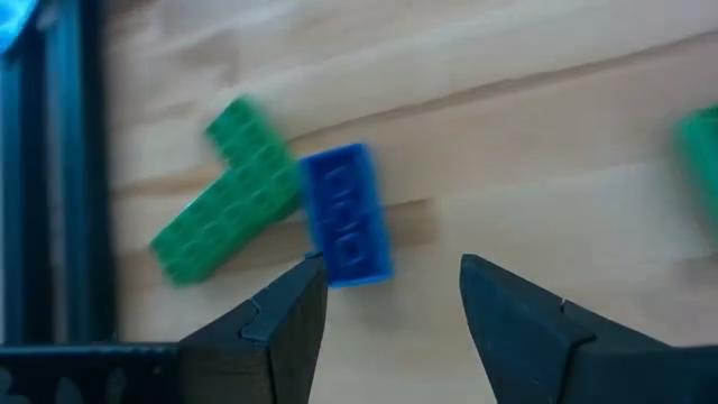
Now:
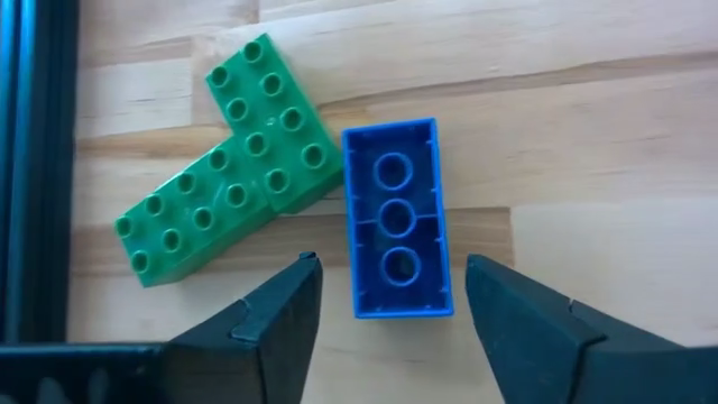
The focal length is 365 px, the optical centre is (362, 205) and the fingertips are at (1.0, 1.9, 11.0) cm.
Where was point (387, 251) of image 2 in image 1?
[341, 240]
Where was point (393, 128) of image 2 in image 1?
[335, 153]
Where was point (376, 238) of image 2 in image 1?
[333, 232]
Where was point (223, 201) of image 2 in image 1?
[224, 218]
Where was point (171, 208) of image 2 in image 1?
[188, 227]
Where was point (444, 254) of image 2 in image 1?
[384, 237]
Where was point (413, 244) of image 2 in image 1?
[358, 233]
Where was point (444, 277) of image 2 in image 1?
[384, 252]
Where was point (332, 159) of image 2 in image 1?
[296, 180]
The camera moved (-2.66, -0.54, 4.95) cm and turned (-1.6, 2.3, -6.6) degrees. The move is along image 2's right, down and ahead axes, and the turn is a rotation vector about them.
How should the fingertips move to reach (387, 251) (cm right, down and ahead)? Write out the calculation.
Same point in image 1: (341, 240)
Lens distortion: small
With the camera's turn undone = (341, 240) rotated by (1.6, -2.3, 6.6) degrees = (323, 226)
Shift in x = 323 - 387 = -64 px
Pixels from centre = 323 - 362 = -39 px
Depth = (focal length * move right - pixels from centre * move ahead) / shift = (365 * (-2.66) - (-39) * 4.95) / (-64) = (-970.9 - (-193.05)) / (-64) = -777.85 / (-64) = 12.2 cm
Right of the camera = (x - centre x) * depth / focal length = (387 - 362) * 12.2 / 365 = 0.8 cm
Down from the camera = (y - centre y) * depth / focal length = (251 - 205) * 12.2 / 365 = 1.5 cm
From the fingertips = (right, down, depth) - fingertips = (0.8, 1.5, 12.2) - (1.0, 1.9, 11.0) = (-0.2, -0.4, 1.2) cm
Between the fingers? maybe
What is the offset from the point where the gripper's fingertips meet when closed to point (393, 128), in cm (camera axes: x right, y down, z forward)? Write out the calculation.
Same point in image 1: (335, 153)
Lens distortion: small
With the camera's turn undone = (335, 153) rotated by (1.6, -2.3, 6.6) degrees = (327, 139)
Shift in x = 327 - 393 = -66 px
Pixels from centre = 327 - 362 = -35 px
Depth = (focal length * move right - pixels from centre * move ahead) / shift = (365 * (-2.66) - (-35) * 4.95) / (-66) = (-970.9 - (-173.25)) / (-66) = -797.65 / (-66) = 12.1 cm
Right of the camera = (x - centre x) * depth / focal length = (393 - 362) * 12.1 / 365 = 1.0 cm
Down from the camera = (y - centre y) * depth / focal length = (128 - 205) * 12.1 / 365 = -2.6 cm
From the fingertips = (right, down, depth) - fingertips = (1.0, -2.6, 12.1) - (1.0, 1.9, 11.0) = (0.0, -4.5, 1.1) cm
Between the fingers? no
